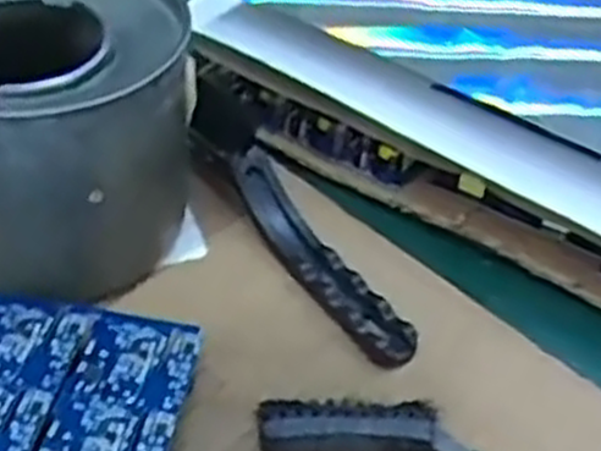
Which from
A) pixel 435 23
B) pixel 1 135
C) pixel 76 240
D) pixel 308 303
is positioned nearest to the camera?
pixel 1 135

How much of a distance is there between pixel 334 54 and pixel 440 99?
63 mm

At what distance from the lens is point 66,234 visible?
39.4 cm

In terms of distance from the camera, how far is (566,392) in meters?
0.417

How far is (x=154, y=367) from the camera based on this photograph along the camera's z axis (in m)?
0.389

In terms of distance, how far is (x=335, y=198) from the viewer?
20.16 inches

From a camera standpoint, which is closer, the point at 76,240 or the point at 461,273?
the point at 76,240

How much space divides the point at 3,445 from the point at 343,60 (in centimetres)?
26.1

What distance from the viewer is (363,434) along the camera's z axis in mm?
376

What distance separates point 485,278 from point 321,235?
8.4 cm

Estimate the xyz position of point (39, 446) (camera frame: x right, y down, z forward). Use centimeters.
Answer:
(-9.7, 8.2, 35.7)

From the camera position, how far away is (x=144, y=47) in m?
0.431

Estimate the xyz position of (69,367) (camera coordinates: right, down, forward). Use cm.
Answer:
(-9.3, 5.7, 38.6)

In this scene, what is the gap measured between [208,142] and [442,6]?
0.160 metres

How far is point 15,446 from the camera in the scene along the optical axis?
356 mm

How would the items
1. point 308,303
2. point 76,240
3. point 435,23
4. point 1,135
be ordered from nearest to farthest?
point 1,135 → point 76,240 → point 308,303 → point 435,23

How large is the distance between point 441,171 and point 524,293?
0.263 ft

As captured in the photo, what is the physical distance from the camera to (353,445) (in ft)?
1.237

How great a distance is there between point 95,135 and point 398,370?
0.164 metres

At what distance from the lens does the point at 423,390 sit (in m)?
0.416

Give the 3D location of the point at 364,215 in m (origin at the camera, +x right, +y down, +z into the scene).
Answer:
(0.034, -0.005, 0.504)

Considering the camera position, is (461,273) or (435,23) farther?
(435,23)
